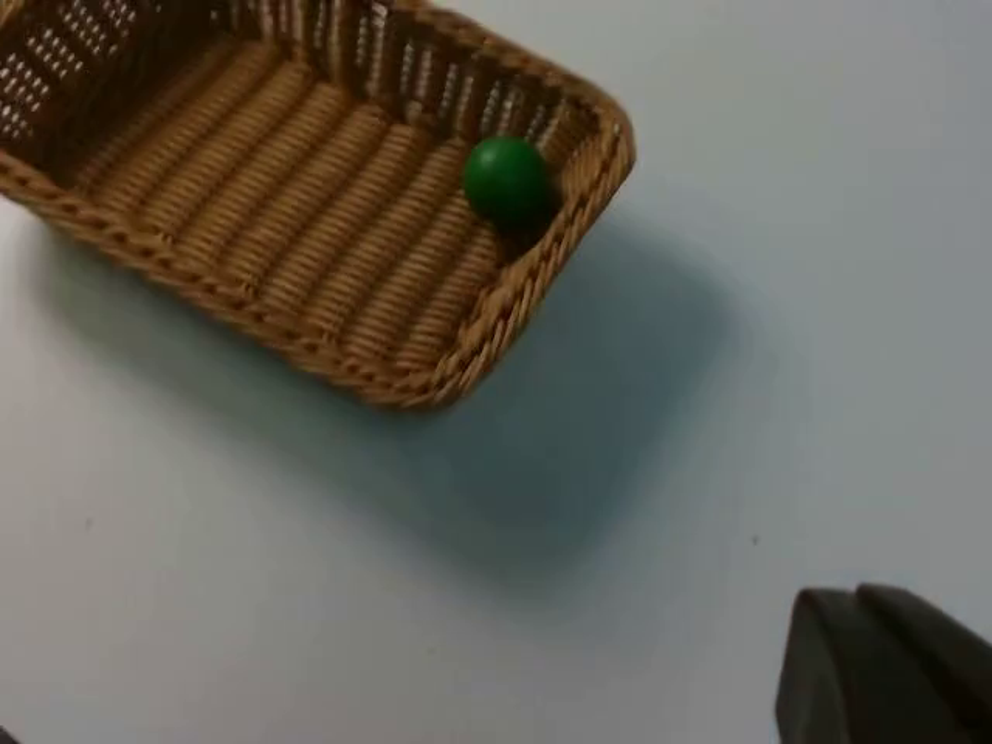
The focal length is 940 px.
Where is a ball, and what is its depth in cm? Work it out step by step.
Position in the image: (506, 179)
Edges: (495, 138), (520, 228)
Apparent size = sqrt((520 - 495)^2 + (228 - 138)^2) = 93 px
Physical size ≈ 4.4 cm
Distance from the camera = focal length * physical size / apparent size = 940 * 4.4 / 93 = 44.5 cm
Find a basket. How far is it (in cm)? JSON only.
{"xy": [464, 349], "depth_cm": 38.6}
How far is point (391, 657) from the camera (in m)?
0.397
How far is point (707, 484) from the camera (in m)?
0.442
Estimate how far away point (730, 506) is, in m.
0.439
